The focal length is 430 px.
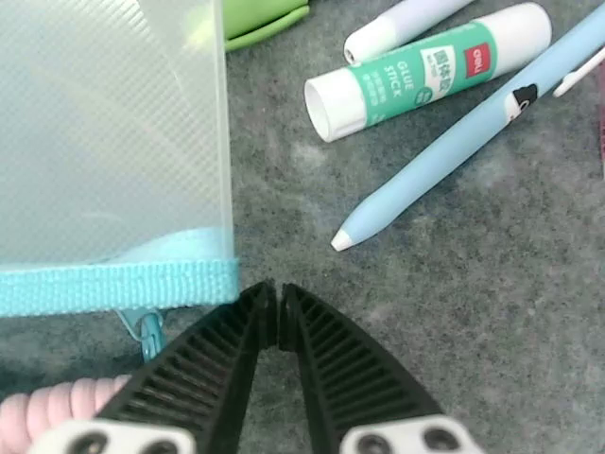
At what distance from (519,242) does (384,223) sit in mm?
52

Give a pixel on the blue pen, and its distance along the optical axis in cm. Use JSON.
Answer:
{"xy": [463, 142], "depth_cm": 14.7}

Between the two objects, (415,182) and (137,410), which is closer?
(137,410)

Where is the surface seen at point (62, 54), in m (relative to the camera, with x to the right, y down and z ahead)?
(-0.073, -0.051, 0.125)

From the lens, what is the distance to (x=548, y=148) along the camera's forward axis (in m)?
0.156

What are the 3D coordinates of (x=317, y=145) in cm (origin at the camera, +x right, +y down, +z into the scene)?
(0.2, -2.8, 14.3)

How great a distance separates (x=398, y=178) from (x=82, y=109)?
0.096 m

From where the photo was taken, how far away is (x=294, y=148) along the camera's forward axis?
0.466ft

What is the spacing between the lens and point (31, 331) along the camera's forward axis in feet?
0.419

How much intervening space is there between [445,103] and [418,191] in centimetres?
3.6

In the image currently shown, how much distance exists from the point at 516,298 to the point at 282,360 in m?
0.084

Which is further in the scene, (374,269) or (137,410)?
(374,269)

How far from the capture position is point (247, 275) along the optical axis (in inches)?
5.38

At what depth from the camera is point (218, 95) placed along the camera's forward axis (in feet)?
0.394

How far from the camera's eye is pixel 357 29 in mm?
148

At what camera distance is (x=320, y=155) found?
0.143 metres

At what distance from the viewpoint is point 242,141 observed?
14.0 centimetres

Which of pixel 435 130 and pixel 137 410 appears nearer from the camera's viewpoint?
pixel 137 410
